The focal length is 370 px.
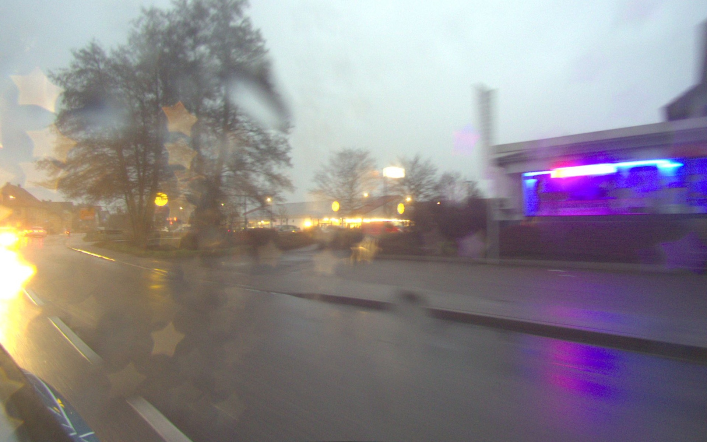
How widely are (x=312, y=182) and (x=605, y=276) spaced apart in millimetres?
20436

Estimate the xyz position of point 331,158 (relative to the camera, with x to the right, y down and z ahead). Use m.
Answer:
(-1.34, -4.80, 29.77)

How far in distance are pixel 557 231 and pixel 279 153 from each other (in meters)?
17.6

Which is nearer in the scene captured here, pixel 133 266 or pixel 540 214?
pixel 540 214

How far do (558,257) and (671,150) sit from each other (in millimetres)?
4312

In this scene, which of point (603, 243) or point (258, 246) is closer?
point (603, 243)

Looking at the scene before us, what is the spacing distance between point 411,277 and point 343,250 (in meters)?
13.7

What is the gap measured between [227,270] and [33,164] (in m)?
22.5

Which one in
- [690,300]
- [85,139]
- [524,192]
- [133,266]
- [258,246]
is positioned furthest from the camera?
[85,139]

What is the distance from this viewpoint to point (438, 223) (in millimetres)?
15206

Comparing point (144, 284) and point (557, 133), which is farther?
point (557, 133)

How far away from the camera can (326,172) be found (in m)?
29.5

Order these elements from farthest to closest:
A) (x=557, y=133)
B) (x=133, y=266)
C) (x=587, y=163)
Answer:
(x=133, y=266), (x=557, y=133), (x=587, y=163)

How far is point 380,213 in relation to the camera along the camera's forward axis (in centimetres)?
1720

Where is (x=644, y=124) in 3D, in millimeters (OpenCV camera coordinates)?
(9813, -3064, 12158)

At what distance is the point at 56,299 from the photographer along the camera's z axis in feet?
25.6

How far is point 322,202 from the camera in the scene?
99.0ft

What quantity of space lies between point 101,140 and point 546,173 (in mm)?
31432

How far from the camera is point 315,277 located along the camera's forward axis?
435 inches

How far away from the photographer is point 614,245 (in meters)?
10.8

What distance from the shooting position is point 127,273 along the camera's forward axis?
13.0 m

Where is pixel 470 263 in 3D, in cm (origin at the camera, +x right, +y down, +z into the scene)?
(447, 155, 1336)

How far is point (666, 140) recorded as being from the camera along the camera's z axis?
35.2 feet
